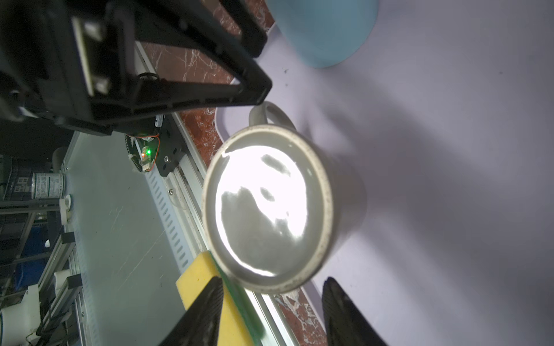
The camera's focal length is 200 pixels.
With one ping from a sonar on the camera, would it pick up the echo off the light blue mug located at (326, 28) after the one off the grey ceramic mug located at (272, 206)?
[A] yes [B] no

A

If pixel rows were numbered from the bottom of the photo upward, which of the grey ceramic mug located at (272, 206) or the light blue mug located at (326, 28) would sit on a lower-numbered row?
[A] the grey ceramic mug [B] the light blue mug

A

If this photo were flipped upside down, would the light blue mug located at (326, 28) appear below the grey ceramic mug located at (272, 206)?
[A] no [B] yes

B

If a point cloud filter discards everything beyond a cutoff distance, which of the grey ceramic mug located at (272, 206) or the light blue mug located at (326, 28) could survive while the other is cut?
[A] the light blue mug [B] the grey ceramic mug

B

